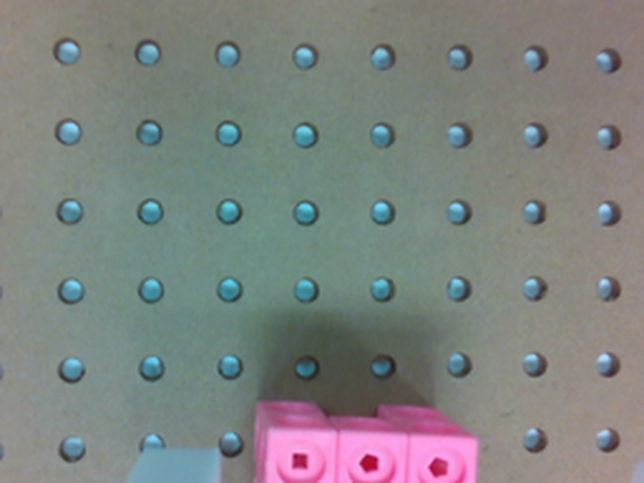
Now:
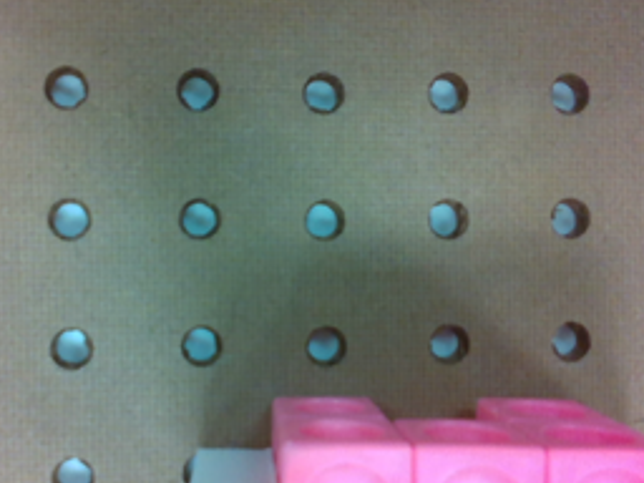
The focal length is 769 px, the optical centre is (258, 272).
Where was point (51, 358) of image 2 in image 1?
[139, 374]
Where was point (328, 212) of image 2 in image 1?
[309, 284]
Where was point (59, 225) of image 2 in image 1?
[144, 292]
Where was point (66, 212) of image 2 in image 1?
[148, 285]
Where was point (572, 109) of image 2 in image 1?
[461, 220]
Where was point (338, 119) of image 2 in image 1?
[315, 229]
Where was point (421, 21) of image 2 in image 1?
[366, 168]
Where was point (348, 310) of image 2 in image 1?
[320, 346]
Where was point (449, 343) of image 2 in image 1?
[383, 366]
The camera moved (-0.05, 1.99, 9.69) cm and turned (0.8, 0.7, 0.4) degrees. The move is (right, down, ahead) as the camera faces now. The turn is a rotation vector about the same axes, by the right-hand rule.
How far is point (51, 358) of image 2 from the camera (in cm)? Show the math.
In image 1: (139, 374)
Lens distortion: small
With the camera's turn undone = (139, 374) rotated by (-0.8, -0.7, -0.4) degrees = (130, 386)
Disparity in x = 130 − 51 = 79 px
Pixels from centre = 130 − 258 = -128 px
Depth = (focal length × move right − pixels from centre × move ahead) ÷ disparity = (769 × (-0.05) − (-128) × 9.69) ÷ 79 = (-38.45 − (-1240.32)) ÷ 79 = 1201.87 ÷ 79 = 15.2 cm
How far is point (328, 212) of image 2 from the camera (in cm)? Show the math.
In image 1: (309, 284)
Lens distortion: small
With the camera's turn undone = (309, 284) rotated by (-0.8, -0.7, -0.4) degrees = (300, 294)
Disparity in y = 294 − 212 = 82 px
Pixels from centre = 294 − 272 = 22 px
Depth = (focal length × move down − pixels from centre × move ahead) ÷ disparity = (769 × 1.99 − 22 × 9.69) ÷ 82 = (1530.31 − 213.18) ÷ 82 = 1317.13 ÷ 82 = 16.1 cm
